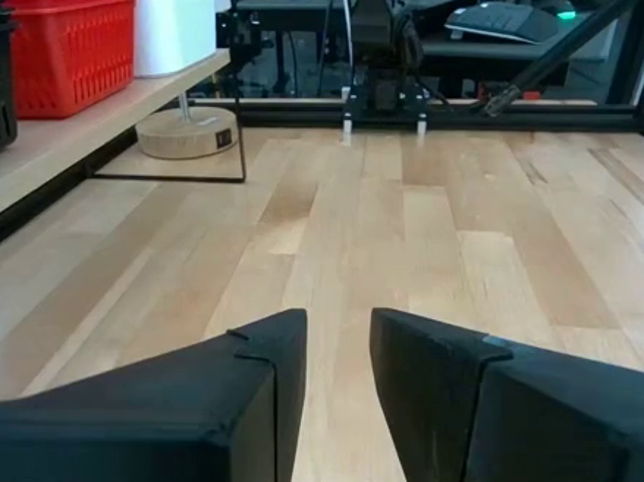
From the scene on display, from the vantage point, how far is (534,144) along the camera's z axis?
765mm

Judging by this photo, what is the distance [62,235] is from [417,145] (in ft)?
1.691

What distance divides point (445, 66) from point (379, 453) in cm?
96.1

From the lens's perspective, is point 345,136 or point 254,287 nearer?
point 254,287

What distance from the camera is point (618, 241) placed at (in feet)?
1.600

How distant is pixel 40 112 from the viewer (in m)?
0.286

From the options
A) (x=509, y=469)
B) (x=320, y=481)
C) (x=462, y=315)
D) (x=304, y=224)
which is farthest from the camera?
(x=304, y=224)

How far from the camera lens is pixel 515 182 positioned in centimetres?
62.7

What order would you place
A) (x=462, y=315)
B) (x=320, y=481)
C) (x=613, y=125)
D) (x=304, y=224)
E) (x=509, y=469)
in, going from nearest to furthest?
(x=509, y=469), (x=320, y=481), (x=462, y=315), (x=304, y=224), (x=613, y=125)

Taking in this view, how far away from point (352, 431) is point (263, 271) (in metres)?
0.192

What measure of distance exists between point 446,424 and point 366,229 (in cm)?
44.4

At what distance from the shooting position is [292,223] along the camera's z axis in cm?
52.1

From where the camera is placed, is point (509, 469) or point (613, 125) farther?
point (613, 125)

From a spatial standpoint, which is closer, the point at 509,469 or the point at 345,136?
the point at 509,469

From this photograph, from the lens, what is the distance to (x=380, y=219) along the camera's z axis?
0.532 metres

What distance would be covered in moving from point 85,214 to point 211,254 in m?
0.189

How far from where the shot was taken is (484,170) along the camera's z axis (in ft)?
2.167

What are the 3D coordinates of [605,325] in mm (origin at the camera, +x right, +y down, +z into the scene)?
(217, 66, 374)

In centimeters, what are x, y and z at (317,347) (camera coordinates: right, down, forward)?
(-0.4, 7.9, 35.0)

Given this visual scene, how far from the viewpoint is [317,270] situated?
0.443 m

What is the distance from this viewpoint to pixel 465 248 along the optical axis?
1.567 ft

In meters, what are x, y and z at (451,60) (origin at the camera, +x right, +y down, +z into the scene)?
(0.277, -0.389, 1.046)

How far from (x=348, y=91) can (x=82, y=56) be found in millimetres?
550
